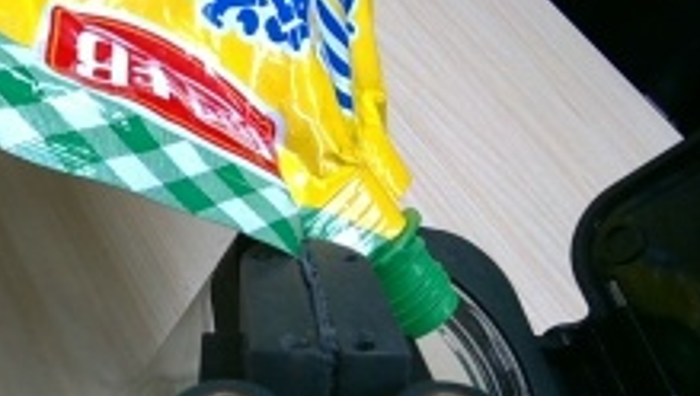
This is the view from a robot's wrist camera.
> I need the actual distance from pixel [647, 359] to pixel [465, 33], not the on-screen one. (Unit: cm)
34.6 cm
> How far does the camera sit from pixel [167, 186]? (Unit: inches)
3.6 in
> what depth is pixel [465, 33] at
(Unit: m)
0.469 m
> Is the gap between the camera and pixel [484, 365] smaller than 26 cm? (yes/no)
yes
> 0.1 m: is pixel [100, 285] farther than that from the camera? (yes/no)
yes
